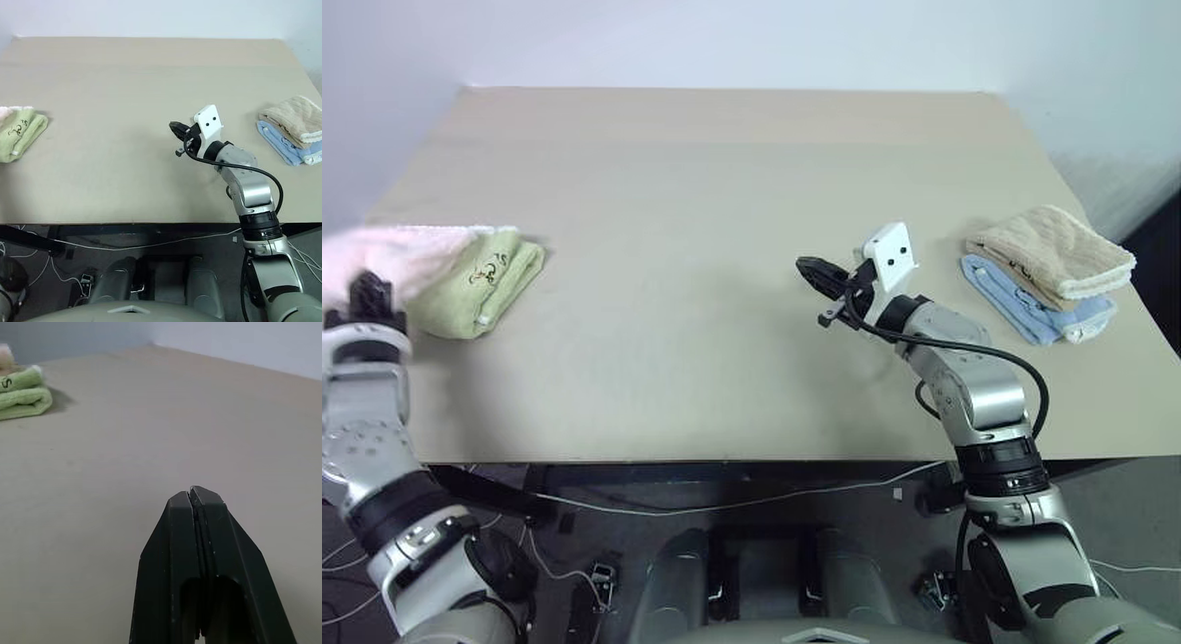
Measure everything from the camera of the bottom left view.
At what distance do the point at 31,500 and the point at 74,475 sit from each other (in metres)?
0.048

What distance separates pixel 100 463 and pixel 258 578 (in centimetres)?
23.7

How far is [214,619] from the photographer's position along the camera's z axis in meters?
0.064

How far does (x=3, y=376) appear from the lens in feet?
1.254

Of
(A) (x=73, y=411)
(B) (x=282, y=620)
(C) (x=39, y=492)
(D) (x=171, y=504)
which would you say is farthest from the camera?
(A) (x=73, y=411)

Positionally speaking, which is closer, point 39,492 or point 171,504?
point 171,504

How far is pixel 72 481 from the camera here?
0.254 meters

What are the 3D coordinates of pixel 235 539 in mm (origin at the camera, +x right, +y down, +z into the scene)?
(19, 14, 67)

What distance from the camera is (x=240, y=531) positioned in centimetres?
7.0

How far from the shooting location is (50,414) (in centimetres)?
39.3

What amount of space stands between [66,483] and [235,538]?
0.212 m

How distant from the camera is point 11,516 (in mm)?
214

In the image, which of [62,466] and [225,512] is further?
[62,466]

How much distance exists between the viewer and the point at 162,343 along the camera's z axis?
822mm

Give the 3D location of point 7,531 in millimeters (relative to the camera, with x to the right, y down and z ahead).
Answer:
(-116, 36, 201)

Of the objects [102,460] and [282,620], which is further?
[102,460]

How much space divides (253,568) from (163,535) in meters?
0.024

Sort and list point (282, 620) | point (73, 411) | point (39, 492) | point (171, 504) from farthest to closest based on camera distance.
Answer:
point (73, 411) → point (39, 492) → point (171, 504) → point (282, 620)

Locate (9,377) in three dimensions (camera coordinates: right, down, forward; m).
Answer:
(-0.216, -0.150, 0.376)

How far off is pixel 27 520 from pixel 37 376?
0.886ft

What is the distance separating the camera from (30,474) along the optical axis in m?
0.266

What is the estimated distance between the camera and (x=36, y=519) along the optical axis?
208mm

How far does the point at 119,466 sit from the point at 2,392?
233mm
